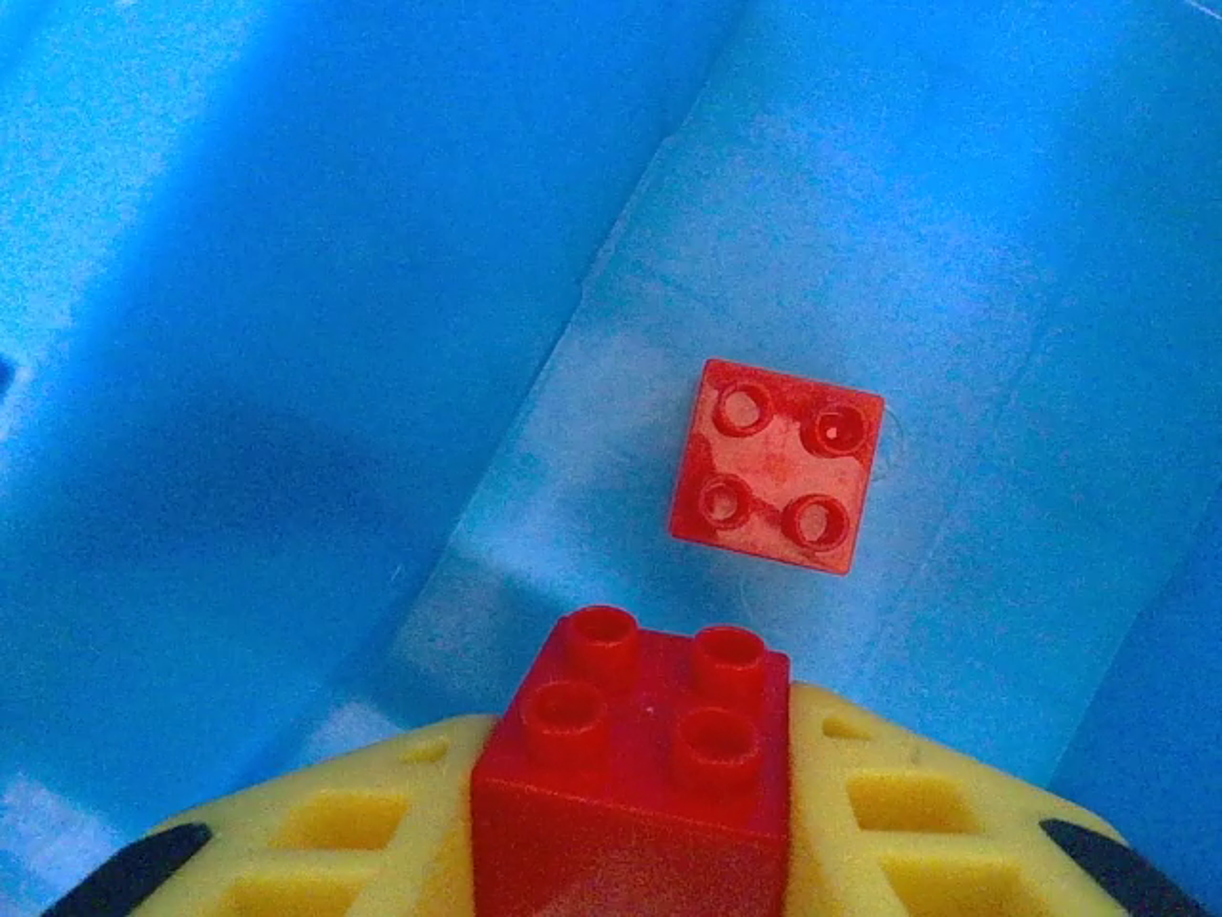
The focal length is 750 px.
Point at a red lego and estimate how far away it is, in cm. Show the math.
Pixel: (631, 778)
Opposite edges: (478, 761), (787, 761)
Size in pixels = 787 - 478 = 309 px
Actual size ≈ 3.1 cm
Distance from the camera = focal length · actual size / size in pixels = 750 · 3.1 / 309 = 7.5 cm
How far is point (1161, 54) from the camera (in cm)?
14.8
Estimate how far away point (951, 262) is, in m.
0.147
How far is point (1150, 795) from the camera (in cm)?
12.2
